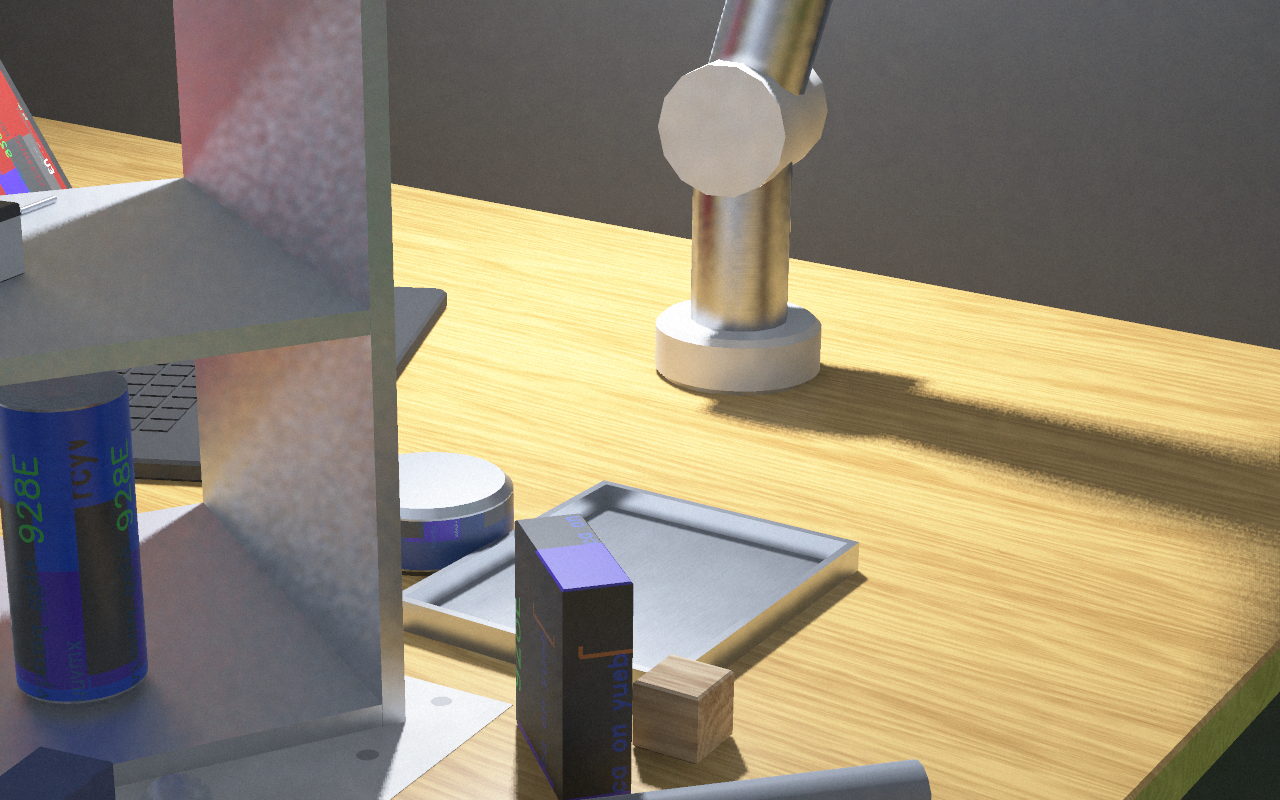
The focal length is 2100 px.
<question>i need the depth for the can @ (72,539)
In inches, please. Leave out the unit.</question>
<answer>32.5</answer>
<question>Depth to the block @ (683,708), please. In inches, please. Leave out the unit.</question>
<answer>32.7</answer>
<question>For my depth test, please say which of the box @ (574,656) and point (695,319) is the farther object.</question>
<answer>point (695,319)</answer>
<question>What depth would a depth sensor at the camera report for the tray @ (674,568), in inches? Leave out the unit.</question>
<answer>39.9</answer>
